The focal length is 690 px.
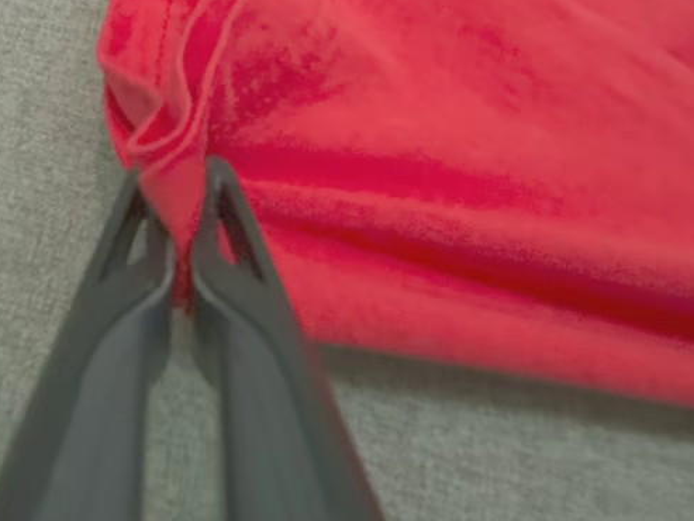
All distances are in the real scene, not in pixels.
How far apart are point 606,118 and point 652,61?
2.4cm

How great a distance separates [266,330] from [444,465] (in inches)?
2.62

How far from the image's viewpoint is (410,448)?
0.429 feet

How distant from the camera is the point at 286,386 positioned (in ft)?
0.235

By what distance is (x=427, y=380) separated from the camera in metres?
0.136

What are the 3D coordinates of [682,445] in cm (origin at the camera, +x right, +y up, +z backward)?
(5.9, -3.3, -15.1)

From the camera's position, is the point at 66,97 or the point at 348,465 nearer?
the point at 348,465

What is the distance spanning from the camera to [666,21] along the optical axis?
0.193 metres

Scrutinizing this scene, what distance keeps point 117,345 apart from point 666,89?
15.0cm

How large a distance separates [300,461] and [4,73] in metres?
0.098

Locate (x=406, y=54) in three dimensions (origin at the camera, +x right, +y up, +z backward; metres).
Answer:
(0.013, 0.045, -0.155)

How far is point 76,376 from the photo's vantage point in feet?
0.215

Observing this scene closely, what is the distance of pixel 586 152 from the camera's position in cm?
16.1

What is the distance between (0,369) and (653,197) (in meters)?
0.131

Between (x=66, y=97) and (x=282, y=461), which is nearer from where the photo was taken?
(x=282, y=461)

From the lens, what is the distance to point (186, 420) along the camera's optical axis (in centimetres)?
11.2

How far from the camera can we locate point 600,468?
0.144 metres

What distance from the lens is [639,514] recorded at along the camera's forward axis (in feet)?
0.471

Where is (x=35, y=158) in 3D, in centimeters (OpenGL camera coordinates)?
(-5.7, 1.8, -11.8)

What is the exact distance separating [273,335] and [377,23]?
10.2cm
